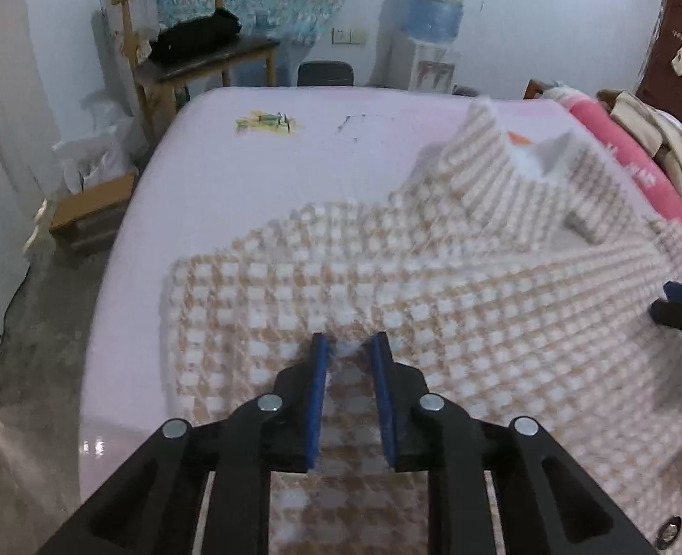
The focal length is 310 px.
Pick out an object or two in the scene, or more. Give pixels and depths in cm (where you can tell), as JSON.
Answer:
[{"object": "low wooden stool", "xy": [92, 214], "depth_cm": 60.2}, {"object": "tan-and-white checked collared shirt", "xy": [444, 285], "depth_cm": 14.7}, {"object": "water dispenser", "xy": [429, 33]}, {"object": "wooden chair", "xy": [227, 57], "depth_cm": 65.3}, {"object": "pale pink table", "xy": [243, 169], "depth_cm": 22.3}]

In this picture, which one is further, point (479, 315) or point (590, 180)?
point (590, 180)

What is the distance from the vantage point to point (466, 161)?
191mm

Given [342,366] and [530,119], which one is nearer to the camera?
[342,366]

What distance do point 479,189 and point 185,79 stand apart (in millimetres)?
794

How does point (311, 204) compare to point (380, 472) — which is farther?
point (311, 204)

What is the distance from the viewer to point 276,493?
9.9 centimetres

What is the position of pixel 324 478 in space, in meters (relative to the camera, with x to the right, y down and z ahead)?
(-0.007, 0.078, 0.103)

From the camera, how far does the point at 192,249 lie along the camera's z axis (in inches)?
6.86

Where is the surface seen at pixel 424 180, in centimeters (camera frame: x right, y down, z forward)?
(5.4, -6.3, 18.9)

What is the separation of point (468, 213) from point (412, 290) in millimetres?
76

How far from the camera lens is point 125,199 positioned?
2.050 feet

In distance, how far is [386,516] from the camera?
95 millimetres

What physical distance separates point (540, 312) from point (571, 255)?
5.9 cm

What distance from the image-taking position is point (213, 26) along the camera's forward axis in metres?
0.660

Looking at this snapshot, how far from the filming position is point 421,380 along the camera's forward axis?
91 millimetres

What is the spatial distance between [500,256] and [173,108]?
838 millimetres

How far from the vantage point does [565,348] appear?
128mm
